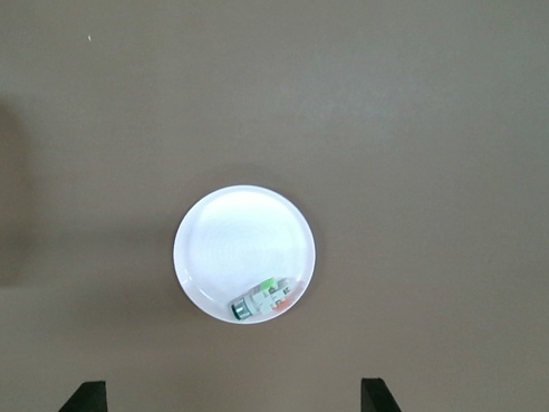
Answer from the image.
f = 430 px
What about the white plate seen at (x=243, y=237), within 10 inches of the jaw tips? (Y/N)
N

